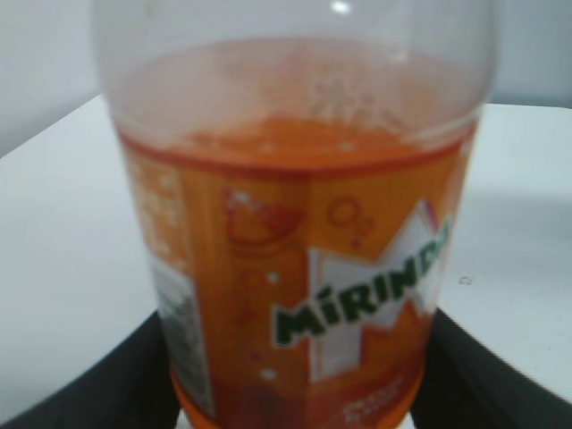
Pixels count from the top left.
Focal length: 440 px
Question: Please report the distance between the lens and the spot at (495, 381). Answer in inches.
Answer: Somewhere near 3.1 inches.

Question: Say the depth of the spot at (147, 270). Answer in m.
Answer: I'd say 0.276 metres.

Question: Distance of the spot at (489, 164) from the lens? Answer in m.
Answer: 0.397 metres from the camera.

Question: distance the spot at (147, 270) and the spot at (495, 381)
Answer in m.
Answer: approx 0.234 metres

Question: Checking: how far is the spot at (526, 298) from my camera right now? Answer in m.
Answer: The camera is 0.262 metres from the spot at (526, 298).

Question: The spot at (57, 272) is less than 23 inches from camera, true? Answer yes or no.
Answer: yes

